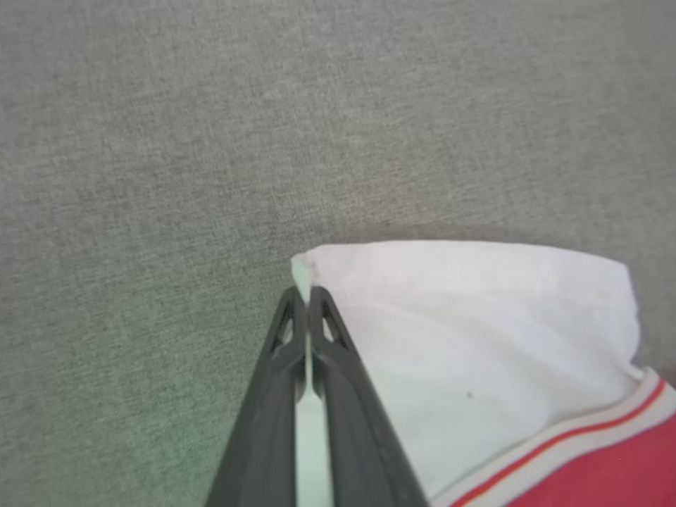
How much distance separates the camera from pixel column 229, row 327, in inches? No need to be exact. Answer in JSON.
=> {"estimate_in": 5}
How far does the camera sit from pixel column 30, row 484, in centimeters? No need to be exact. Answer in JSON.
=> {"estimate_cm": 12}
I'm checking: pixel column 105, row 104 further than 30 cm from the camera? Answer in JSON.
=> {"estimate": false}
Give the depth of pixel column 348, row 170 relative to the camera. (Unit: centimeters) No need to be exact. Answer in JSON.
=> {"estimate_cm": 15}
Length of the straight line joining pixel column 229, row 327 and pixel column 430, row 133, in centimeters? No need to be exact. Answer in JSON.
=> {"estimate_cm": 12}
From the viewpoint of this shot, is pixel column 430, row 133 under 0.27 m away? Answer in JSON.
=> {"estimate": true}
